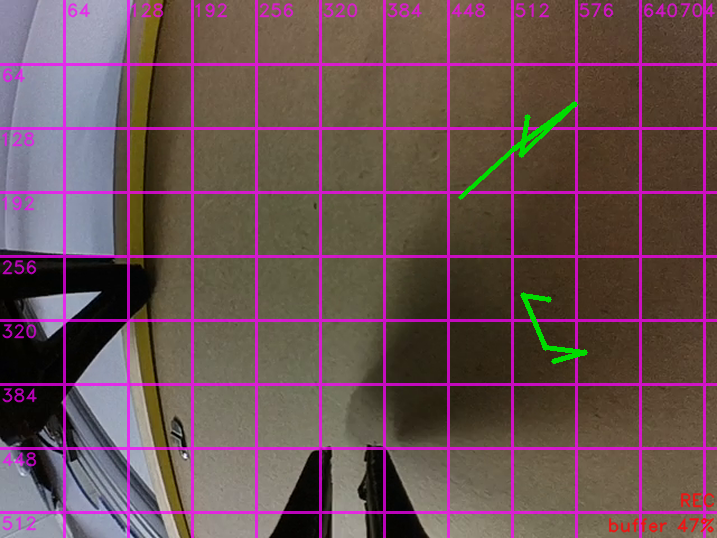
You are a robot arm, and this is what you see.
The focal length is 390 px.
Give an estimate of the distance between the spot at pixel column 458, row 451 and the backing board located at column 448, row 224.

Approximately 2.4 inches.

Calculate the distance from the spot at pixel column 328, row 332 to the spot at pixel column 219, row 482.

Around 4.5 inches, point to point.

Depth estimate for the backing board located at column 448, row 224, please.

It's about 3.5 inches away.

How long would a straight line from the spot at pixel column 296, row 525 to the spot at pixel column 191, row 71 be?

approx 5.9 inches

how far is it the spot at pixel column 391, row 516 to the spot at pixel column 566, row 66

Close to 3.9 inches.

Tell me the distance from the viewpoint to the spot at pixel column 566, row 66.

Roughly 2.7 inches.

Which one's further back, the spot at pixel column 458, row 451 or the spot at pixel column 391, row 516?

Looks like the spot at pixel column 458, row 451.

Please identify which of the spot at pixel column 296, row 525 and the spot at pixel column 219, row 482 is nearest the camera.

Should be the spot at pixel column 296, row 525.

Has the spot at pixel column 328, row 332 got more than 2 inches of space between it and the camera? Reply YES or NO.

YES

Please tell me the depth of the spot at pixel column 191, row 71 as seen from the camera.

Roughly 4.9 inches.

